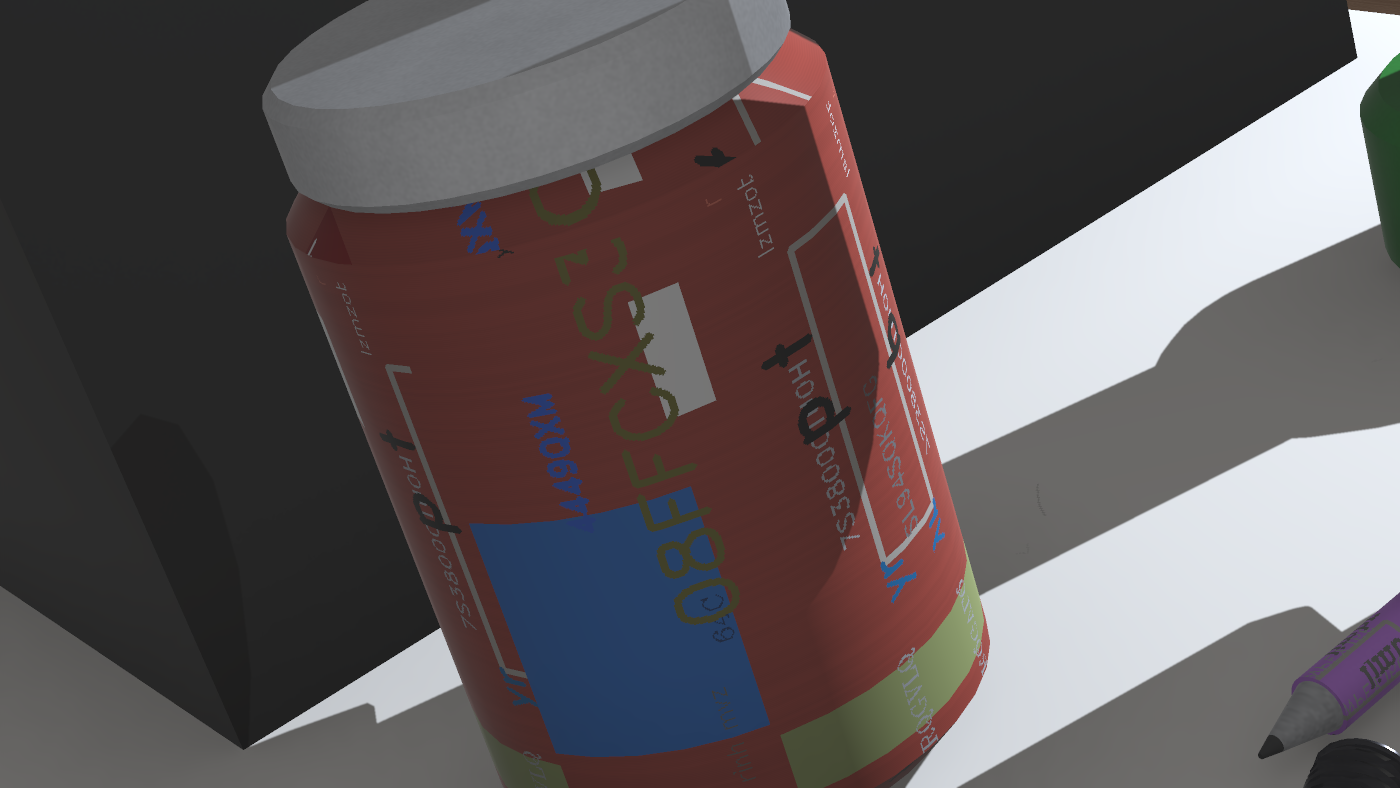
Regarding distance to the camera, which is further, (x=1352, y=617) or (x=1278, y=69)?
(x=1278, y=69)

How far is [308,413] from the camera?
42.8cm

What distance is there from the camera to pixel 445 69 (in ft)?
1.061

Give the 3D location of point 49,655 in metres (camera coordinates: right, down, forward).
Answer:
(-0.127, 0.051, 0.488)

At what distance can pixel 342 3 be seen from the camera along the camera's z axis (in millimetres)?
417

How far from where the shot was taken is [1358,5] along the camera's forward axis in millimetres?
3318

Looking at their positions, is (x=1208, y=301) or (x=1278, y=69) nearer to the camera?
(x=1208, y=301)

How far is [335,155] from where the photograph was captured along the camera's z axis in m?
0.323

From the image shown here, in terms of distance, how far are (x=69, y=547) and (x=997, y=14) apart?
209 mm

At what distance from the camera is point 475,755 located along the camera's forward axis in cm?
40.8

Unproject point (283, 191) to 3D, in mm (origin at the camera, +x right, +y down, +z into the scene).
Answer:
(-70, -34, 417)

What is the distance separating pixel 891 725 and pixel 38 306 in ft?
0.505

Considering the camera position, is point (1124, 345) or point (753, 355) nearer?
point (753, 355)

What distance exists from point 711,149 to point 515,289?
3.1 cm

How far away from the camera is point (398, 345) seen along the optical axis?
0.330 meters

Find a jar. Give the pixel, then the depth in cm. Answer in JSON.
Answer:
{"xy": [634, 386], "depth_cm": 32.5}

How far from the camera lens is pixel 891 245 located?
1.632 ft

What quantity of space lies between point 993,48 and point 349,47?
0.627ft
